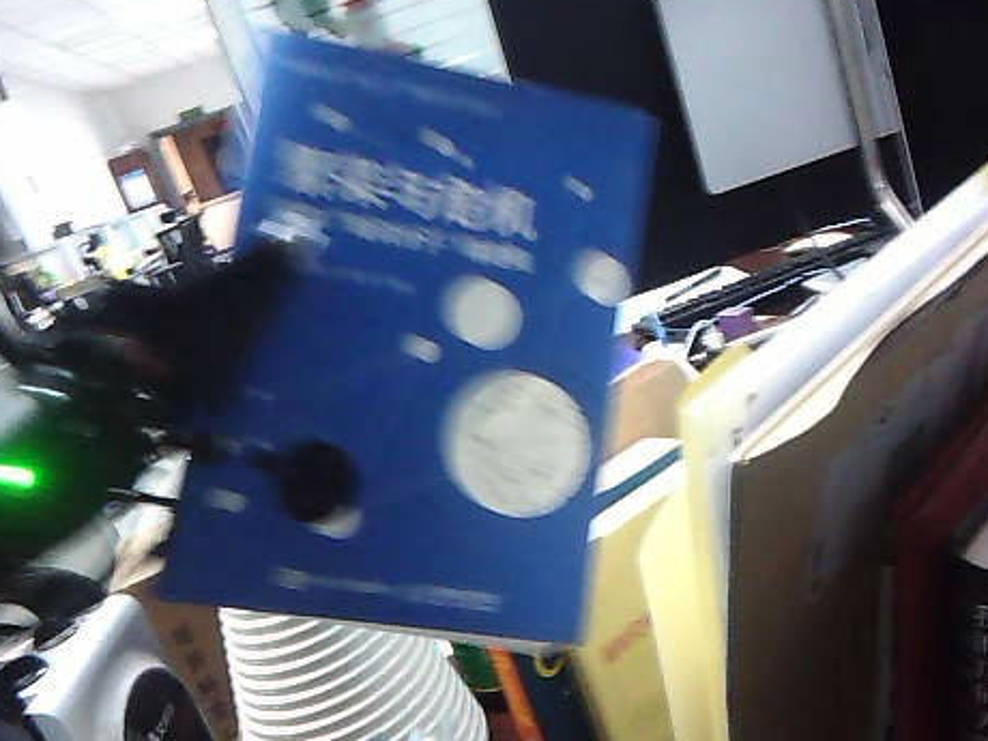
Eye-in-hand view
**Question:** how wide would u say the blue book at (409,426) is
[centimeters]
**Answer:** I'd put it at 13.5 centimeters.

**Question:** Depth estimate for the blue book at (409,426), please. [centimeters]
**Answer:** Its depth is about 38.1 centimeters.

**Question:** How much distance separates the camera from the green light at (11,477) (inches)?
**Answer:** 13.3 inches.

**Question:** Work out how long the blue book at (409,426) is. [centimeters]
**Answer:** around 22.1 centimeters

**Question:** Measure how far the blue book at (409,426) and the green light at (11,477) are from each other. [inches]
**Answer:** Best guess: 5.6 inches.

